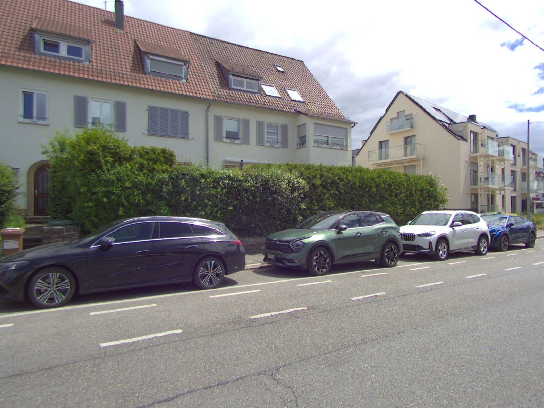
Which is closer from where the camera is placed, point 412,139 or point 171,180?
point 171,180

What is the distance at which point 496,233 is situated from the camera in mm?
13882

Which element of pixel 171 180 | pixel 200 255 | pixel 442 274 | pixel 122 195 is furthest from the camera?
pixel 171 180

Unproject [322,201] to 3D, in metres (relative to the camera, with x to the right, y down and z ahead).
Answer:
(2.02, -0.08, 13.49)

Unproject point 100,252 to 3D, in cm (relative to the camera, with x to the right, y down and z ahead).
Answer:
(-298, 81, 575)

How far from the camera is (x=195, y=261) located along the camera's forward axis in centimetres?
673

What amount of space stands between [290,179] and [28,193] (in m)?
12.4

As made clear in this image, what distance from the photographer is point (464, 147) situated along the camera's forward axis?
99.9ft

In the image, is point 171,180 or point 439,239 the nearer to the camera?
point 171,180

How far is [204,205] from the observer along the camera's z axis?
10.7 meters

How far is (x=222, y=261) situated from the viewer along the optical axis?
7.23m

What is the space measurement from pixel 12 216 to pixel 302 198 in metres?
10.6

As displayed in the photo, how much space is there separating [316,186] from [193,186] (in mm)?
5246

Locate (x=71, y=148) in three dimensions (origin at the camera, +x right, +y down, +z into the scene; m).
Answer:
(-5.86, -1.57, 9.65)

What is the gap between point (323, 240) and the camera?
8744mm

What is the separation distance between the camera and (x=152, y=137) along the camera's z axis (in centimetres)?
1815

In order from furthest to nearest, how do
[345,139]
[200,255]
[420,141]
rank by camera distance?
[420,141] > [345,139] > [200,255]

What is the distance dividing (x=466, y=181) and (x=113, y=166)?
100ft

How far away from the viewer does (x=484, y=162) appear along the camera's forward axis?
33576mm

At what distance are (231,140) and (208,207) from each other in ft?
34.3

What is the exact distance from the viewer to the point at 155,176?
995cm

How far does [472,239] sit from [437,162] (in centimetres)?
2033

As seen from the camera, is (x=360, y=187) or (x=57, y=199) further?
(x=360, y=187)
